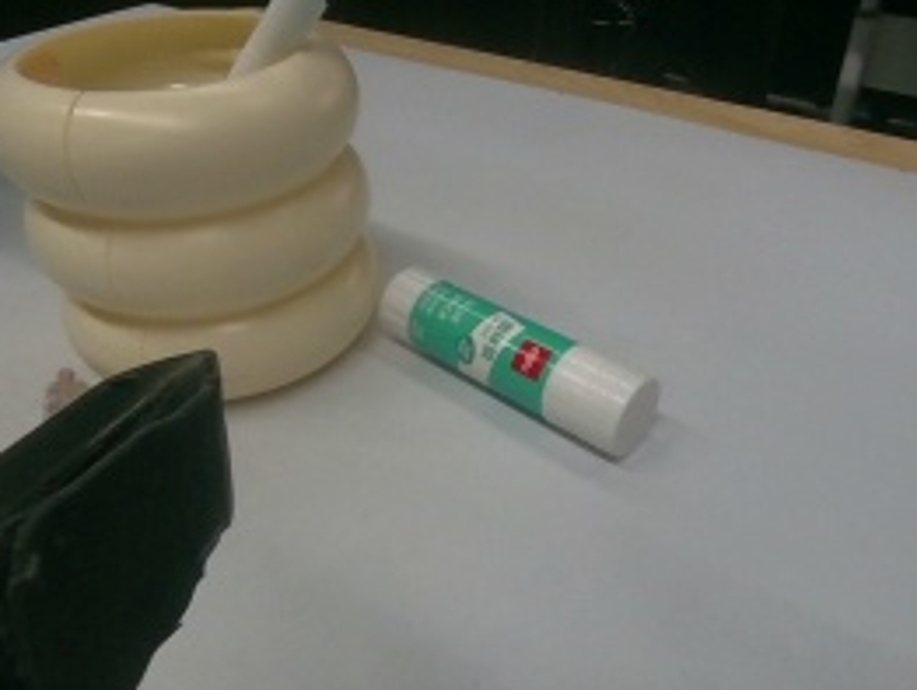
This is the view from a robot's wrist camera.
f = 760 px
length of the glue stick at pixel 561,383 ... 10 centimetres
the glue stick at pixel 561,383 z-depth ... 22 centimetres
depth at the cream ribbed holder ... 19 centimetres
